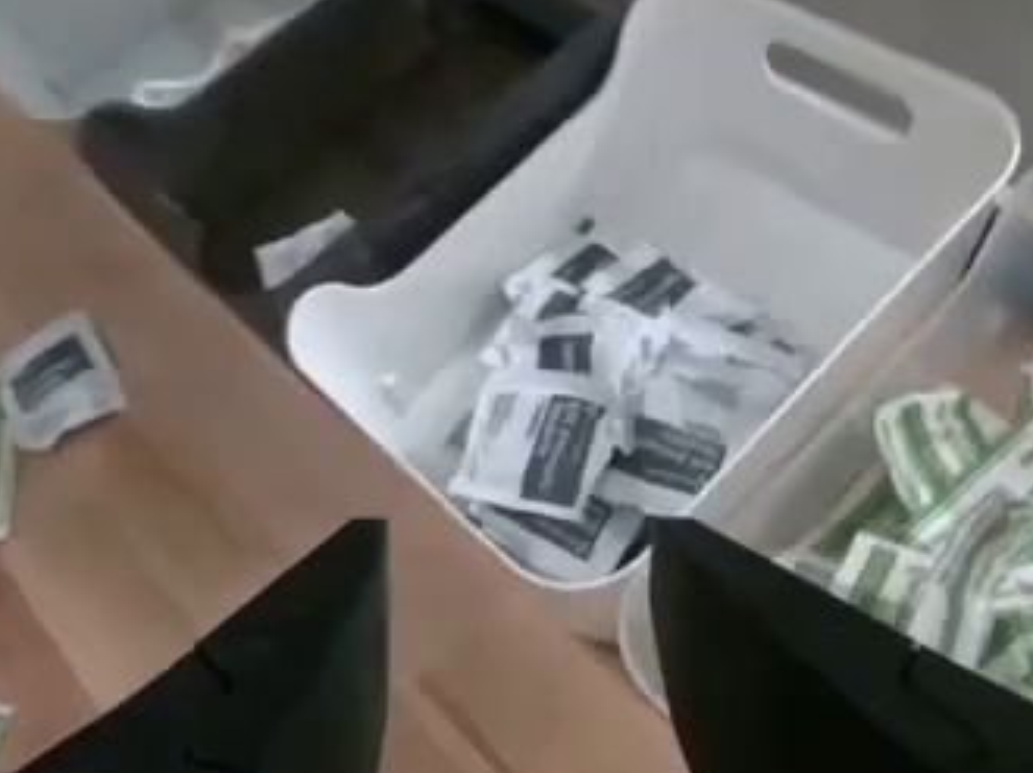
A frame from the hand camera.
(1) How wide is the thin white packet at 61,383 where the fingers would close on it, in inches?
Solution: Around 2.0 inches, I'd say.
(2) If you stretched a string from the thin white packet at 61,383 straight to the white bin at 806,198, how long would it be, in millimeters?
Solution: My estimate is 309 millimeters.
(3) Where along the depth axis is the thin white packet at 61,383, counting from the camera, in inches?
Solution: It's roughly 16.8 inches from the lens.
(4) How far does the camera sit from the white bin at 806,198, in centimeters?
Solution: Depth: 37.6 centimeters.
